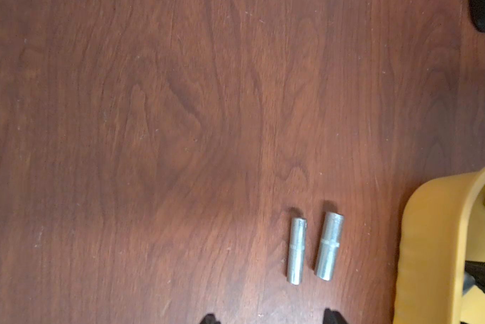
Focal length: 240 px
Query: if the hand moves 2 inches straight ahead, does it still fall short of the silver socket at (330, 242)
True or false?
Result: True.
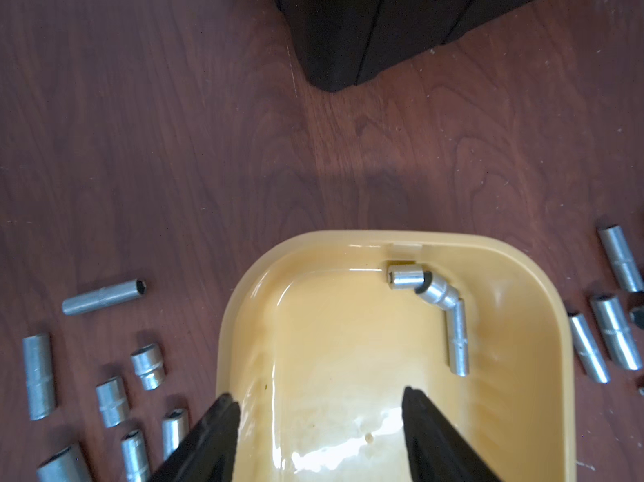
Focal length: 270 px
Query: if the hand moves 6 inches straight ahead, does it still fall short of the long silver socket at (110, 295)
True or false?
Result: False.
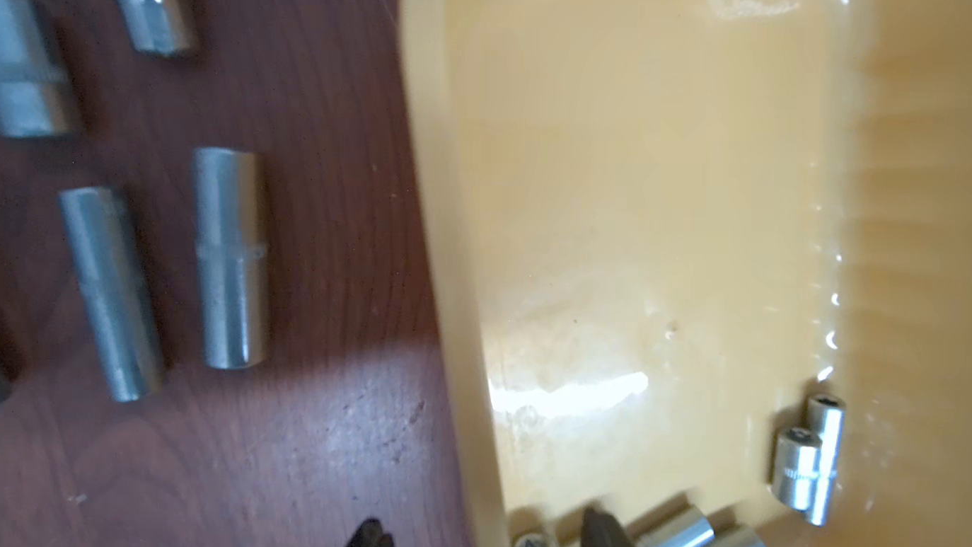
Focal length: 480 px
Query: if the hand moves 2.9 inches straight ahead, does it still fall short of the short socket at (9, 34)
True or false?
Result: False.
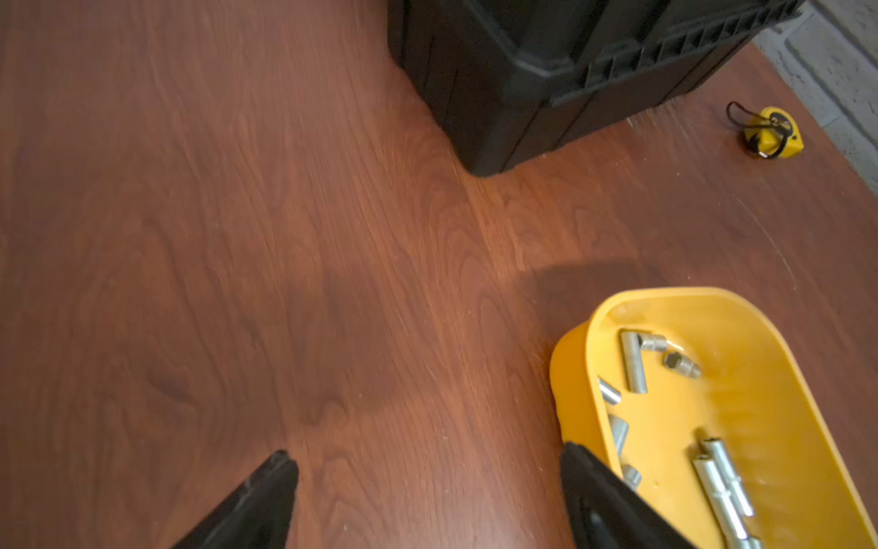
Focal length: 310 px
Query: if the hand moves 2.4 inches straight ahead, does it still fall short of the yellow storage box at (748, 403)
True or false?
Result: True.
